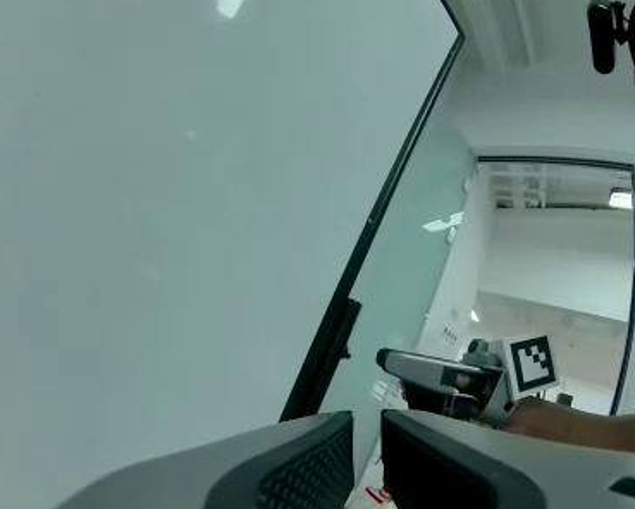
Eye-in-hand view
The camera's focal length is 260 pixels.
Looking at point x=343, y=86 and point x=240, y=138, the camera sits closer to point x=240, y=138.
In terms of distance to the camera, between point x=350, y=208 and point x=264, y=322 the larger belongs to point x=350, y=208.
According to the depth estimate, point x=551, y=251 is 205.1 centimetres from the camera.
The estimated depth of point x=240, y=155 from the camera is 22.8 centimetres.
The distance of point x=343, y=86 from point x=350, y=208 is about 14.4 centimetres.
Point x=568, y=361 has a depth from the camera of 191.6 centimetres.
